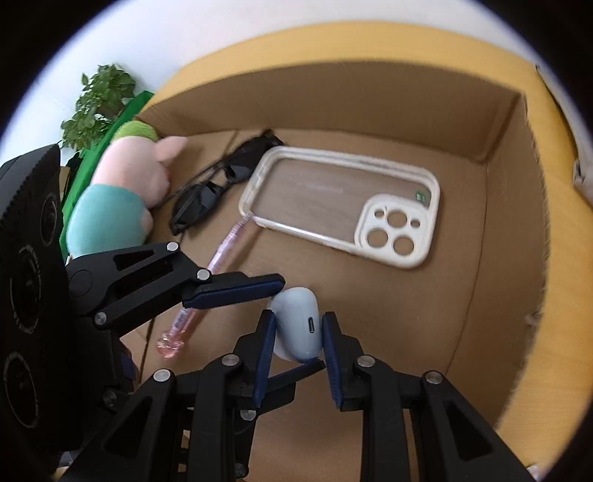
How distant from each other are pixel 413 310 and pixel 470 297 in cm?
4.3

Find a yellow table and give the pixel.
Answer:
(556, 156)

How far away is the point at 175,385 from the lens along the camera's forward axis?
6.2cm

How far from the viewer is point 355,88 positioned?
129 mm

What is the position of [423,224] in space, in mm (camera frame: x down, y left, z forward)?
(-22, -83, 134)

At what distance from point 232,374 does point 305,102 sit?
196 mm

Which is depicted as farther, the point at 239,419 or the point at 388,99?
the point at 388,99

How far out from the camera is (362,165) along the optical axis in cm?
16.3

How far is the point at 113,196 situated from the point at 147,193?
42 mm

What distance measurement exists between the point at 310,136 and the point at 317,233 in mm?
101

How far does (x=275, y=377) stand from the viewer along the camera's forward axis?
3.63 inches

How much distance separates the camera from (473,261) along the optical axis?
4.81 inches

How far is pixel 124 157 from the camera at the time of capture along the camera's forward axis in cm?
16.8

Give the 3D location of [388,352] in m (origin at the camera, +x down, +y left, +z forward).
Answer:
(0.061, -0.058, 0.128)

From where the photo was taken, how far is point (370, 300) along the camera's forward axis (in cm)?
14.1

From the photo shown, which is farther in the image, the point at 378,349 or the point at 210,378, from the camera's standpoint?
the point at 378,349

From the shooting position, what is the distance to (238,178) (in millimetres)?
202
